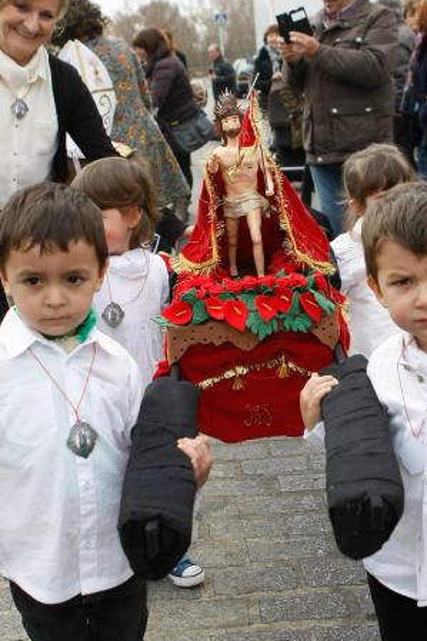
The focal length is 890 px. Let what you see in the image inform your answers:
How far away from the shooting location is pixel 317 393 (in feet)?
7.20

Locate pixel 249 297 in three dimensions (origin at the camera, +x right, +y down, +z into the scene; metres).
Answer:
(0.12, -0.08, 2.93)

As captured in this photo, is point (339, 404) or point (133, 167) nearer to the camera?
point (339, 404)

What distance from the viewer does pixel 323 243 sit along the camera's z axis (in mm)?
3275

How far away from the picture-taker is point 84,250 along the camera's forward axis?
6.75ft

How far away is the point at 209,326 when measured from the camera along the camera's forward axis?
113 inches

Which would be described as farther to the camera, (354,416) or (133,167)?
(133,167)

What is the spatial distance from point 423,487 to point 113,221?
1.46 metres

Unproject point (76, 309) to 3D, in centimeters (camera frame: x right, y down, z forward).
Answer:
(-32, -3, 206)

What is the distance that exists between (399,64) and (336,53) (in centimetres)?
416

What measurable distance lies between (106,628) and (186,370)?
91 centimetres

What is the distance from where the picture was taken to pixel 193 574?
10.5ft

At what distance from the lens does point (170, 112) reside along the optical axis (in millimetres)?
8561

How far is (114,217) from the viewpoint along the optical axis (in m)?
2.99

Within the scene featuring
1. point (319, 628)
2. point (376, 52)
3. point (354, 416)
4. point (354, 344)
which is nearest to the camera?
point (354, 416)

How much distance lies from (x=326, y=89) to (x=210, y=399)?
2911 mm

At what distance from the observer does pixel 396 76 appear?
8.90m

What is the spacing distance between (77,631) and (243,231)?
1.65 meters

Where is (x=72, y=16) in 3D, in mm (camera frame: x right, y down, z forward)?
(-777, -1672, 4852)

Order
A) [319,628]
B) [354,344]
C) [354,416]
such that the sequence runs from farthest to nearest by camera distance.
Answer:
[354,344] → [319,628] → [354,416]

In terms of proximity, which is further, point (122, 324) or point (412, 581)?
point (122, 324)

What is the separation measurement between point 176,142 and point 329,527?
580 cm

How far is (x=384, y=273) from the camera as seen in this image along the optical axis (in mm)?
2021
